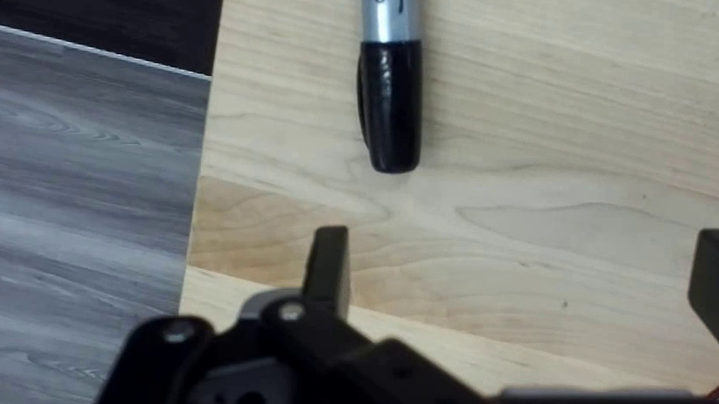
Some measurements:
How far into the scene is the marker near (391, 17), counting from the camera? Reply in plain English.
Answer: The marker near (391, 17) appears at a camera distance of 0.225m.
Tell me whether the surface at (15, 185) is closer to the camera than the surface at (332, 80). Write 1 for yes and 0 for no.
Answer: 0
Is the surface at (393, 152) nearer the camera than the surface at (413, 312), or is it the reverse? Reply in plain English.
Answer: Comparing the surface at (393, 152) and the surface at (413, 312), the smaller distance from the camera belongs to the surface at (393, 152).
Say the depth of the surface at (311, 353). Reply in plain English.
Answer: In this image, the depth of the surface at (311, 353) is roughly 0.104m.
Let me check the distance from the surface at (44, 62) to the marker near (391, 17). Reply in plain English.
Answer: The surface at (44, 62) and the marker near (391, 17) are 1.082m apart.
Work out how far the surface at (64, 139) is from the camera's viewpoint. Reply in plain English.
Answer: The surface at (64, 139) is at a depth of 1.181m.
